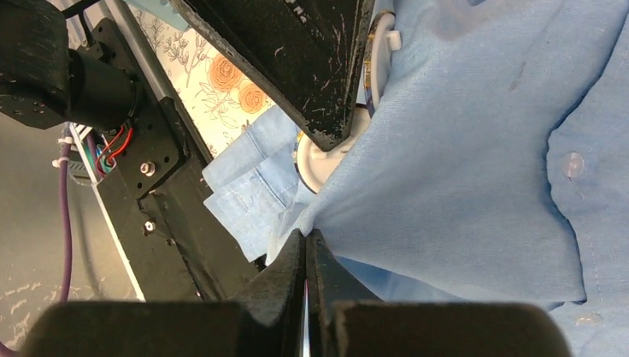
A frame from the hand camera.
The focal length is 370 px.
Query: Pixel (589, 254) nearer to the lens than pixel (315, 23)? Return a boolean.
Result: false
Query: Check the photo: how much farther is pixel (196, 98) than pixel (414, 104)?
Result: roughly 8.0 in
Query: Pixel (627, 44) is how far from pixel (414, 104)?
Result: roughly 4.9 in
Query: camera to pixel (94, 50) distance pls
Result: roughly 15.2 in
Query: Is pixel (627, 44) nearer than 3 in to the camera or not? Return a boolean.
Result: false
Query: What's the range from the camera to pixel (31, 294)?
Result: roughly 16.0 in
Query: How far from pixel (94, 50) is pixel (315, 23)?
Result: roughly 14.6 in
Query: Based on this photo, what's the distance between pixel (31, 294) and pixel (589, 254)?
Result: roughly 20.6 in
